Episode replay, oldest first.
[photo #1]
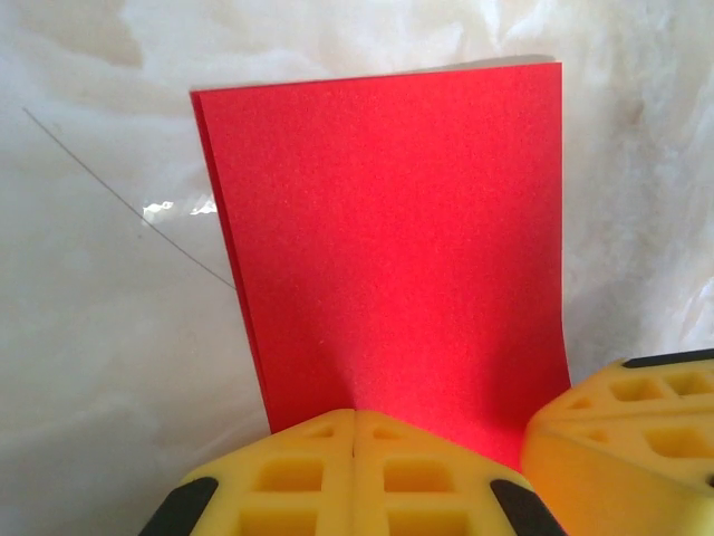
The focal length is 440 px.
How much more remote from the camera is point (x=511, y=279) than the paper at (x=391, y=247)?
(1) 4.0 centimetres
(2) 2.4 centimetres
2

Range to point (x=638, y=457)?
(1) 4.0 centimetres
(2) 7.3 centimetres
2

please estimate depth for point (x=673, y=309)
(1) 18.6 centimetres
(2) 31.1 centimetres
1

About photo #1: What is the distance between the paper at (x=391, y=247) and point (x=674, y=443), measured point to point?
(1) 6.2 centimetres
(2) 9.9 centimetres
1

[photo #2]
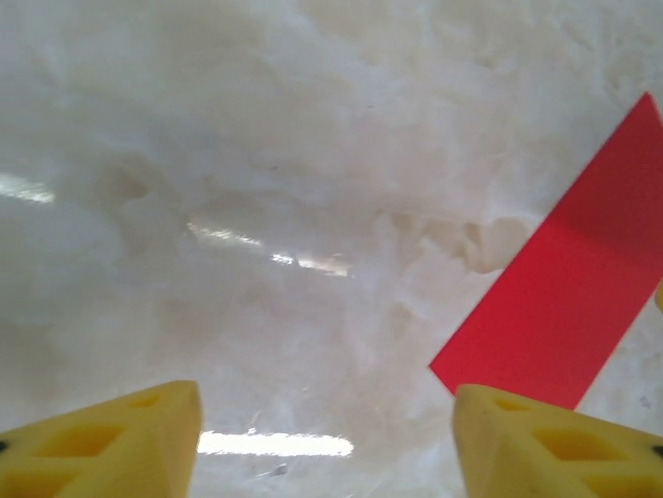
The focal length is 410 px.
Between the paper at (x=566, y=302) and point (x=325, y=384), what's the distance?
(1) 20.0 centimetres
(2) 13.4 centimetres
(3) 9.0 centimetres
2

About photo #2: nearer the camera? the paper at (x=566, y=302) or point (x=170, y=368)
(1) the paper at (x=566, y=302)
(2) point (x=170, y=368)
2

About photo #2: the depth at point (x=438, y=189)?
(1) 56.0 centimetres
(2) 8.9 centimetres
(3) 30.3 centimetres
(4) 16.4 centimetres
4

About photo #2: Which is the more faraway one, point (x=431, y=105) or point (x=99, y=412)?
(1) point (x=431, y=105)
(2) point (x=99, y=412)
1

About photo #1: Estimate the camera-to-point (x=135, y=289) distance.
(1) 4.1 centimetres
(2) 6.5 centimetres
2

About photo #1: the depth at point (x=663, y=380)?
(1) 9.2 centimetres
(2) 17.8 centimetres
1

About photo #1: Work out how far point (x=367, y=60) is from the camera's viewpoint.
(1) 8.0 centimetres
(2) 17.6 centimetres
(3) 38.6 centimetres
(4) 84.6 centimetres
1

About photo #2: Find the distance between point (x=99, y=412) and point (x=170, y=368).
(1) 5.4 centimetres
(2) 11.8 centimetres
1

